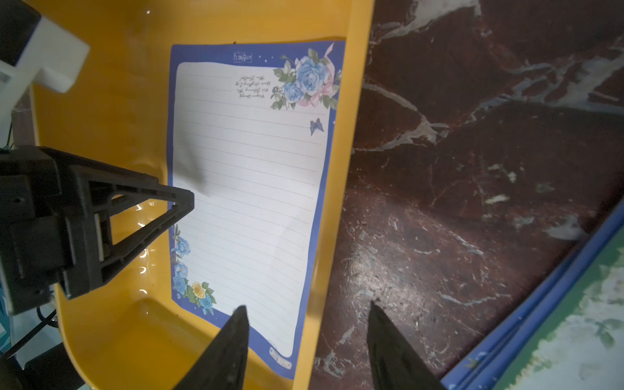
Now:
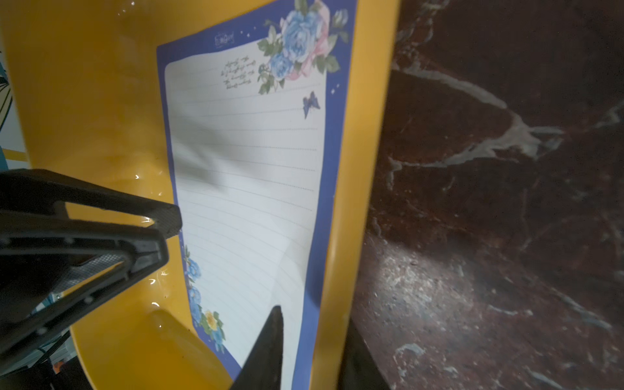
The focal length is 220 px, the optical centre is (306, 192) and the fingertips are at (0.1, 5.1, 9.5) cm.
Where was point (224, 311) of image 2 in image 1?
[215, 279]
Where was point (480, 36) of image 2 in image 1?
[399, 64]
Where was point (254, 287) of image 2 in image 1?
[253, 256]
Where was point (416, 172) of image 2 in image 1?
[364, 155]
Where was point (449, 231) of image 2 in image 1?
[387, 197]
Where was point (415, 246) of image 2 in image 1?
[365, 211]
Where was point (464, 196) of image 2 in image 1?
[395, 171]
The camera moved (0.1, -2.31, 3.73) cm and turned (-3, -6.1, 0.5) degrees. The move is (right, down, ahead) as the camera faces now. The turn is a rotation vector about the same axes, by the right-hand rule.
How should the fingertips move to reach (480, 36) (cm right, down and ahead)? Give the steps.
Same point in image 1: (399, 64)
Lens distortion: small
Without the rotation = (399, 64) rotated by (3, 6.1, -0.5) degrees = (431, 40)
Disparity in x = 431 - 480 = -49 px
Pixels from centre = 431 - 306 = 125 px
Depth = (focal length * move right - pixels from centre * move ahead) / disparity = (220 * 0.1 - 125 * 3.73) / (-49) = (22 - 466.25) / (-49) = -444.25 / (-49) = 9.1 cm
Right of the camera ~ 7.2 cm
Down from the camera ~ -6.0 cm
Offset = (right, down, depth) - fingertips = (7.2, -6.0, 9.1) - (0.1, 5.1, 9.5) = (7.1, -11.1, -0.4) cm
Between the fingers? no
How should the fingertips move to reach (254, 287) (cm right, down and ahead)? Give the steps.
Same point in image 1: (253, 256)
Lens distortion: small
Without the rotation = (253, 256) rotated by (3, 6.1, -0.5) degrees = (278, 243)
Disparity in y = 243 - 287 = -44 px
Pixels from centre = 243 - 192 = 51 px
Depth = (focal length * move down - pixels from centre * move ahead) / disparity = (220 * (-2.31) - 51 * 3.73) / (-44) = (-508.2 - 190.23) / (-44) = -698.43 / (-44) = 15.9 cm
Right of the camera ~ -3.8 cm
Down from the camera ~ 6.5 cm
Offset = (right, down, depth) - fingertips = (-3.8, 6.5, 15.9) - (0.1, 5.1, 9.5) = (-3.9, 1.4, 6.4) cm
Between the fingers? no
